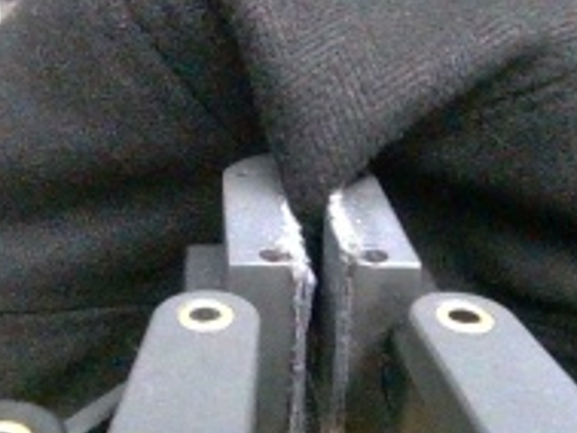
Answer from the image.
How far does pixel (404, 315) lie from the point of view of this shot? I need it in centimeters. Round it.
8
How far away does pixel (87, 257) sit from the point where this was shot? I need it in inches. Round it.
4
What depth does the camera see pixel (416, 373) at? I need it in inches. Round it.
3
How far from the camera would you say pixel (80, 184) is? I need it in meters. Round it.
0.10
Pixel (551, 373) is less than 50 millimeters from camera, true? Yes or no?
No
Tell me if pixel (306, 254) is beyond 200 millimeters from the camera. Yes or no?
No
